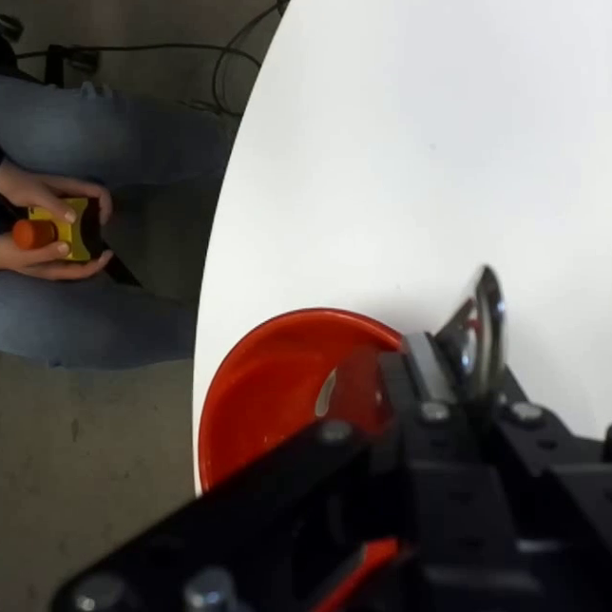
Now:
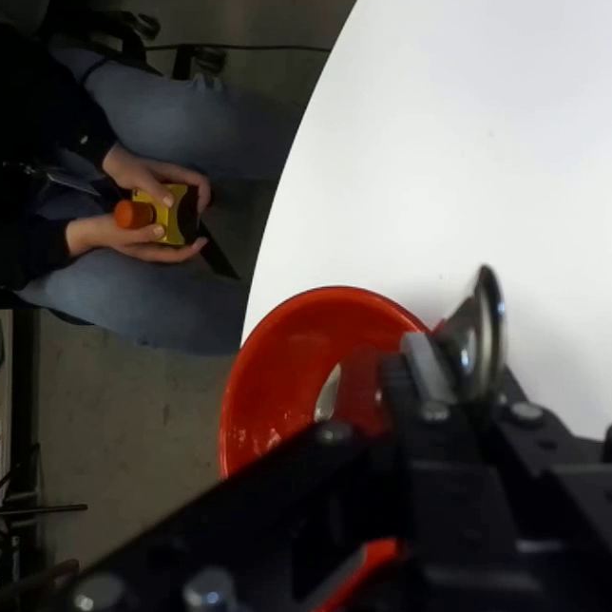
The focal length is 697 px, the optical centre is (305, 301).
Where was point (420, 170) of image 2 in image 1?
[367, 184]
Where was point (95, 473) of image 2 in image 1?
[2, 502]
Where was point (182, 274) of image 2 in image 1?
[91, 289]
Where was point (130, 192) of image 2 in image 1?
[26, 210]
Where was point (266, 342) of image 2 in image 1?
[236, 367]
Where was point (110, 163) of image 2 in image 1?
[1, 182]
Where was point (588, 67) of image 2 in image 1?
[523, 82]
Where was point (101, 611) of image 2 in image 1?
on the gripper
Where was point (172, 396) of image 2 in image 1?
[80, 412]
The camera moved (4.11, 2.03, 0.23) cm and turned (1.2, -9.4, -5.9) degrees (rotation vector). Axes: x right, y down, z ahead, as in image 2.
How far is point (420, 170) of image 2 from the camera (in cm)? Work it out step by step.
Same point in image 1: (367, 184)
Lens distortion: small
Corrected for the turn = (367, 184) rotated by (-1.2, 9.4, 5.9) degrees = (496, 209)
Parallax in x = 496 − 420 = 76 px
Pixels from centre = 496 − 305 = 191 px
Depth = (focal length × move right − pixels from centre × move ahead) ÷ parallax = (697 × 4.11 − 191 × 0.23) ÷ 76 = (2864.67 − 43.93) ÷ 76 = 2820.74 ÷ 76 = 37.1 cm
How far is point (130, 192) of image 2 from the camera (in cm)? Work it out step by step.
Same point in image 1: (26, 210)
Lens distortion: small
Corrected for the turn = (26, 210) rotated by (-1.2, 9.4, 5.9) degrees = (161, 208)
Parallax in x = 161 − 130 = 31 px
Pixels from centre = 161 − 305 = -144 px
Depth = (focal length × move right − pixels from centre × move ahead) ÷ parallax = (697 × 4.11 − (-144) × 0.23) ÷ 31 = (2864.67 − (-33.12)) ÷ 31 = 2897.79 ÷ 31 = 93.5 cm
